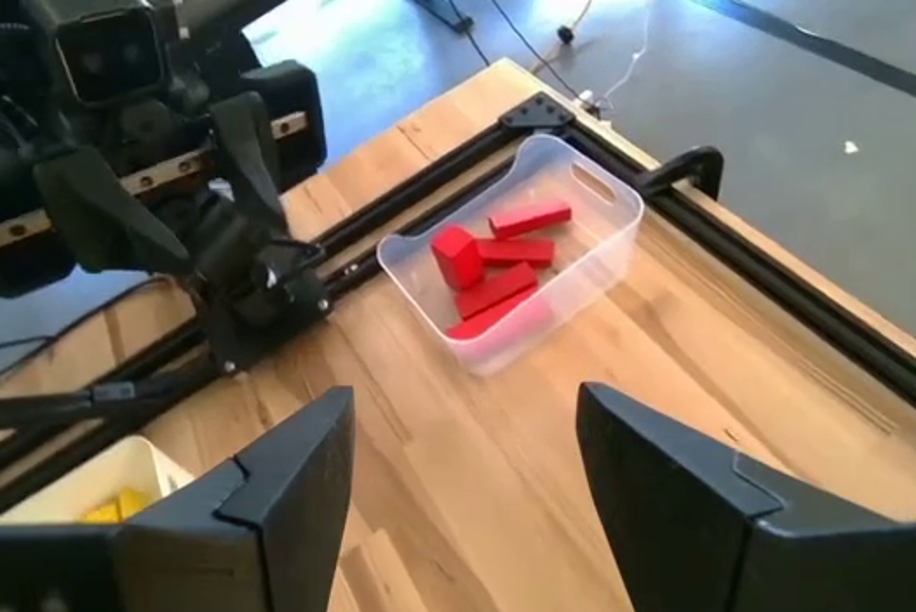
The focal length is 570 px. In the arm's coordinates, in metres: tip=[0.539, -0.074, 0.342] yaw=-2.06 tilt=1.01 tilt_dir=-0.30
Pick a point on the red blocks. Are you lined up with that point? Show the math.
Red blocks: at (498, 281)
Spot straight below the gripper: below the image
Offset right in the image: about -0.031 m
Offset up in the image: about 0.281 m
Image right, in the arm's axes = (cos(yaw), sin(yaw)) = (cos(-2.06), sin(-2.06)) = (-0.470, -0.883)
Image up, in the arm's axes = (-sin(yaw), cos(yaw)) = (0.883, -0.470)
Move = offset right * image right + offset up * image up = -0.031 * (-0.470, -0.883) + 0.281 * (0.883, -0.470) = (0.263, -0.105) m
New position = tip + move = (0.539, -0.074) + (0.263, -0.105) = (0.802, -0.179) m
Length of the move = sqrt(0.263^2 + (-0.105)^2) = 0.283 m
Lined up (within 0.02 m)? 0.283 >= 0.02, so no
